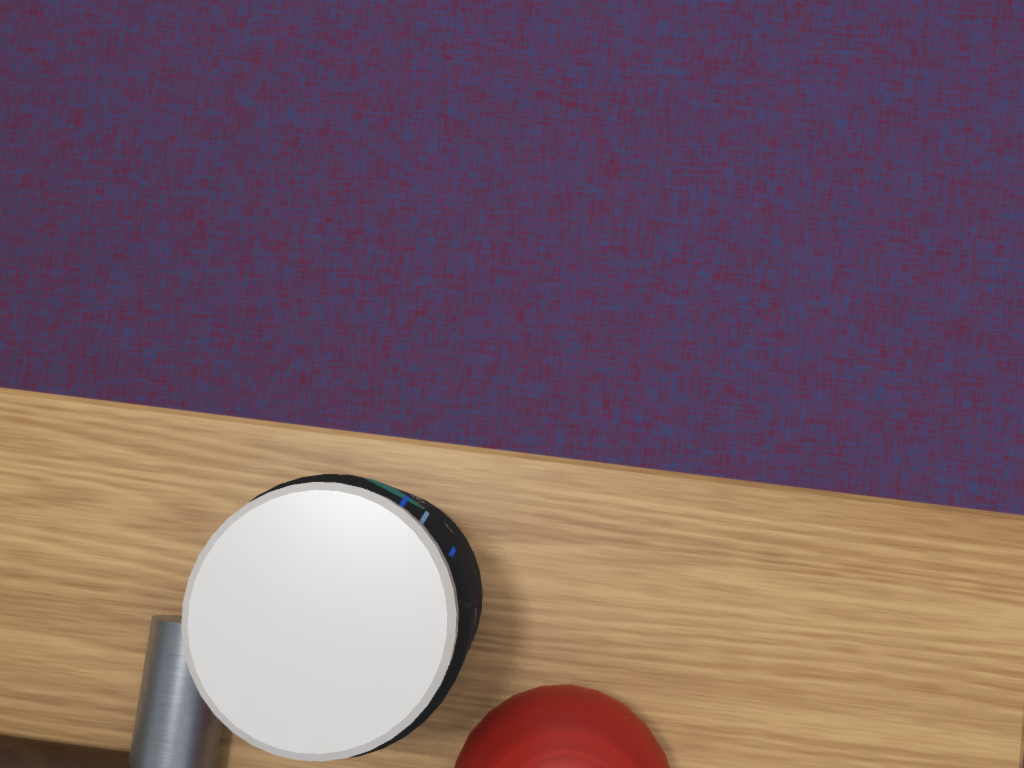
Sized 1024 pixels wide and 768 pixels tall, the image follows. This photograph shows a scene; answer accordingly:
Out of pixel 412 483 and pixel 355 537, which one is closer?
pixel 355 537

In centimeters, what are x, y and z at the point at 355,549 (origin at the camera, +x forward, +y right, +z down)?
(29.0, -3.6, 3.8)

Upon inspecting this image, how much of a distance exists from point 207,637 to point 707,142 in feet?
2.765

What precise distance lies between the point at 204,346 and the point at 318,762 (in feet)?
2.228

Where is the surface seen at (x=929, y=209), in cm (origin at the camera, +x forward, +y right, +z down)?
(104.5, 35.0, -14.6)

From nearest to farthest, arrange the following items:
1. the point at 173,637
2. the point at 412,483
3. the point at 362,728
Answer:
the point at 362,728, the point at 173,637, the point at 412,483

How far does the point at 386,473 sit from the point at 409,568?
125 mm

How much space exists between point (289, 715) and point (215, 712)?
0.057 feet

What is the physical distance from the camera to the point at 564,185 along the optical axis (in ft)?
3.442

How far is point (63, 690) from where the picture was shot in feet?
1.328

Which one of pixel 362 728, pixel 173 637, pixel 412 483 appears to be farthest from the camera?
pixel 412 483

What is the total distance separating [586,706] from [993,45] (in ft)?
2.917

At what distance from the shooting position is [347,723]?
285mm

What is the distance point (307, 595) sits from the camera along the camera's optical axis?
0.947 feet

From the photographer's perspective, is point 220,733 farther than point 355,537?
Yes

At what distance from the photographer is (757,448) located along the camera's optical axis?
1.021m

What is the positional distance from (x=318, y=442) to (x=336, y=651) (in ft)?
0.446

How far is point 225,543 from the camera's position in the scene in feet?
0.952

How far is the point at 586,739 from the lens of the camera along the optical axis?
0.348 m

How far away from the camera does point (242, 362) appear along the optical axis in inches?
40.65

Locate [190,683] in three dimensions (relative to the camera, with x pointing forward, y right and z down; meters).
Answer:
(0.380, -0.098, 0.091)

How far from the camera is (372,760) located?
401mm
